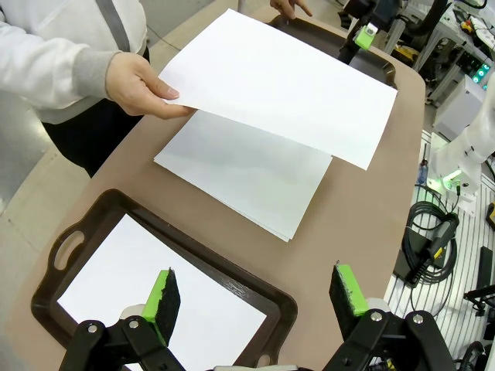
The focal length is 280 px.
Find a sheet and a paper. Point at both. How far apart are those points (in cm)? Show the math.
Sheet: pixel (264, 174), depth ≈ 53.1 cm
Paper: pixel (246, 73), depth ≈ 37.9 cm
Gap in the image plane ≈ 14.4 cm
Depth gap = 53.1 - 37.9 = 15.2 cm
Total distance = √(gap in the image plane² + depth gap²) = √(14.4² + 15.2²) = 20.9 cm
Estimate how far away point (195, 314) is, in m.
0.41
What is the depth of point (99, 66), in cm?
31.8
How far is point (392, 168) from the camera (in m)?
0.58
